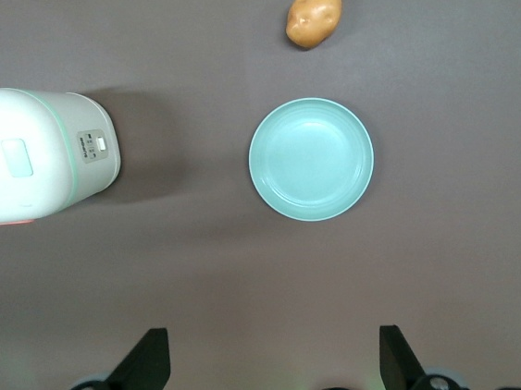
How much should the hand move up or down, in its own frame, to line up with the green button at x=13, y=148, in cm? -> up: 8.0
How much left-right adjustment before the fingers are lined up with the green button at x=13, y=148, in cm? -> left: 32.5
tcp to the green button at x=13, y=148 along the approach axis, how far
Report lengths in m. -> 0.266
